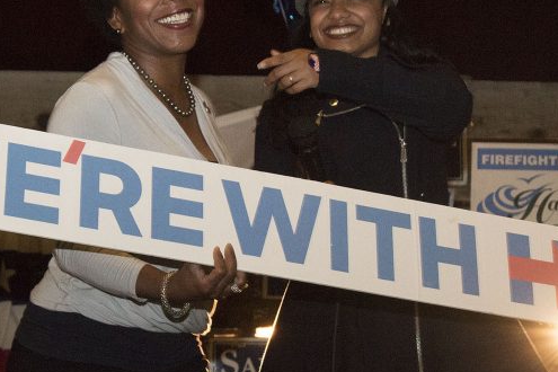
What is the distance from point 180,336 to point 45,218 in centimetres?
49

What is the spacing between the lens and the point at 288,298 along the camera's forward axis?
92.2 inches

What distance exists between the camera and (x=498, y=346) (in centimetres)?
222

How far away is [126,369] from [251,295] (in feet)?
6.92

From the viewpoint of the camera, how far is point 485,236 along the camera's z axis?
1939 millimetres

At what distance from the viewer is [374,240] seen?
1864 millimetres

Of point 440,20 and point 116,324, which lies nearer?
point 116,324

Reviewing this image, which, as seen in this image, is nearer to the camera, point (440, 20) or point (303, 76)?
point (303, 76)

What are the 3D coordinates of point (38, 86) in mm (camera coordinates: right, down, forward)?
(-845, -351, 4161)

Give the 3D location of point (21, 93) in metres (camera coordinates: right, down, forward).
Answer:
(-0.90, -0.33, 4.16)

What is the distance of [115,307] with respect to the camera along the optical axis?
79.2 inches

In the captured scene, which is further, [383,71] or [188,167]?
[383,71]

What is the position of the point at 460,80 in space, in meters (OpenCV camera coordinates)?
(0.35, -0.21, 2.30)

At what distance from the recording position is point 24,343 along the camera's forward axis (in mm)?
2019

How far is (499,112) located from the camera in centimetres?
434

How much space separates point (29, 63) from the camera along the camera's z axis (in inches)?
227

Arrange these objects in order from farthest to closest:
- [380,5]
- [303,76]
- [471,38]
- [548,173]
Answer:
[471,38] > [548,173] > [380,5] > [303,76]

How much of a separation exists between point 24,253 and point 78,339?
211 cm

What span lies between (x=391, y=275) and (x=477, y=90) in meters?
2.58

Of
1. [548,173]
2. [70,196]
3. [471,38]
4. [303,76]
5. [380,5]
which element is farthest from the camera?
[471,38]

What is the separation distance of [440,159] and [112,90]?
69cm

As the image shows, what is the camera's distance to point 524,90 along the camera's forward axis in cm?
436

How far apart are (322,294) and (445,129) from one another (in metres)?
0.40
